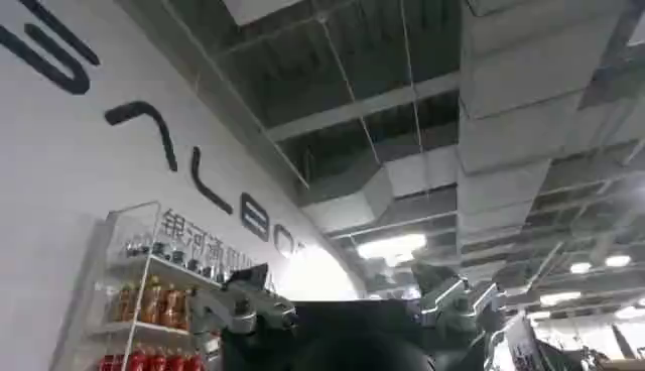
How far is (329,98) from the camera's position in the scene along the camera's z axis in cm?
162.4

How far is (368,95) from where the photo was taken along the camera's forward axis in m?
1.550

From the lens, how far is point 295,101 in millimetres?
1670
